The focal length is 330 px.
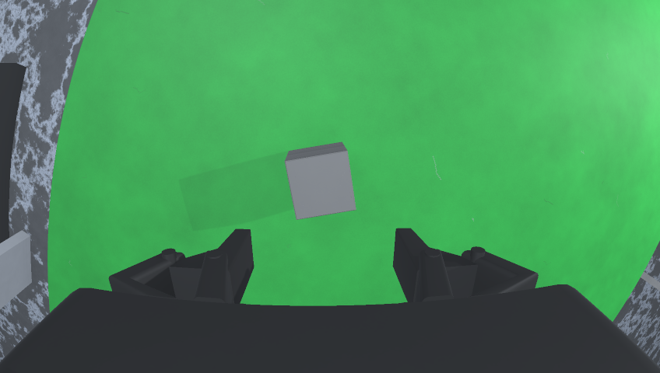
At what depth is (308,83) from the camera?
227mm

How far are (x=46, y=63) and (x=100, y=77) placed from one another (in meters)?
1.220

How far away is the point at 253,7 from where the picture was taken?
21.0cm

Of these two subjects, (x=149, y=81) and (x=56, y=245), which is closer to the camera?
(x=149, y=81)

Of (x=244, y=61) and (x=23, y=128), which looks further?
(x=23, y=128)

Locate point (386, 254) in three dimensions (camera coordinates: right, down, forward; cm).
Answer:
(4.6, 5.6, 26.7)

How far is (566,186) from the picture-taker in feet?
0.856

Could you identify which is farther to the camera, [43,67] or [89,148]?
[43,67]

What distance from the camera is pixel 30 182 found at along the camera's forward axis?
103.0 cm

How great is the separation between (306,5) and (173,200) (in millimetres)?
178

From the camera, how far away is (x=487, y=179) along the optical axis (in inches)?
10.00

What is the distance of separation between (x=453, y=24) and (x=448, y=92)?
0.176 feet

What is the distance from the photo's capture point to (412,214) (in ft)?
0.848

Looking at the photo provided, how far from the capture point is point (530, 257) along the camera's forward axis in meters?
0.279

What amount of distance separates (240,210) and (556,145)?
0.903 feet

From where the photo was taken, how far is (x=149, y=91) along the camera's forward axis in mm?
221

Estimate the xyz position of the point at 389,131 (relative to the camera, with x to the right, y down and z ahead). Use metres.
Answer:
(0.044, -0.040, 0.240)

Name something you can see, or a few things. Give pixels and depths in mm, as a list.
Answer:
- cube (320, 180): 207 mm
